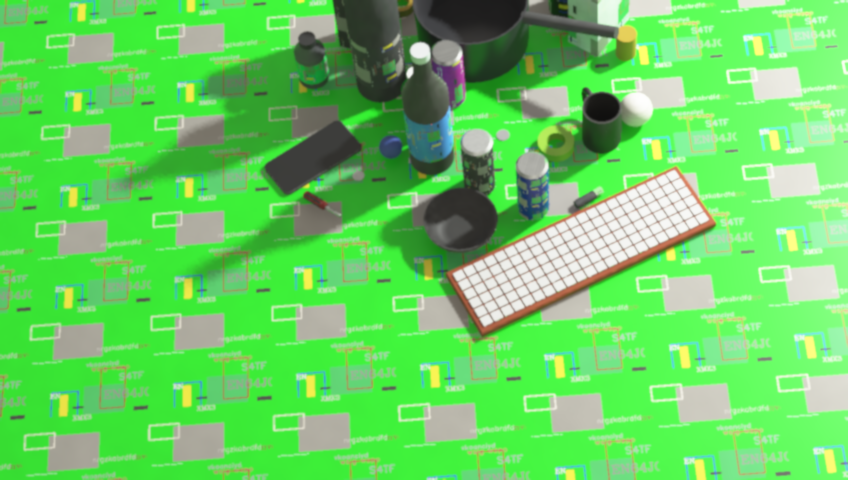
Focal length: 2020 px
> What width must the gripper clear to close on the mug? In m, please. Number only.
0.06
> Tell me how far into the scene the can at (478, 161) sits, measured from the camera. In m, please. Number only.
3.29
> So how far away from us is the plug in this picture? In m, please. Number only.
3.36
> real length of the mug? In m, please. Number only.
0.10
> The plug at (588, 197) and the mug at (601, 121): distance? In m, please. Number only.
0.16
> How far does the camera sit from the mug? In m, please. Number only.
3.45
